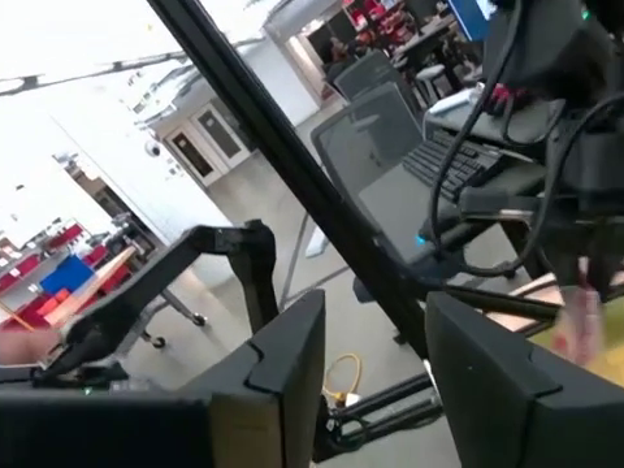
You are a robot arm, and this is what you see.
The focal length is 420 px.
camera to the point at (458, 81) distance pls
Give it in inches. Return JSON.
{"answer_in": 123.7}
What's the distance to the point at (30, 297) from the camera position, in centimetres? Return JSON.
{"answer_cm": 400.4}
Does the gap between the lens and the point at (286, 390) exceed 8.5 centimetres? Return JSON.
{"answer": false}
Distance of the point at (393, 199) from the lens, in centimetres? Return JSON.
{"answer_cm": 121.7}
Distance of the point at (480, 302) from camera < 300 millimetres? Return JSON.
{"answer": false}
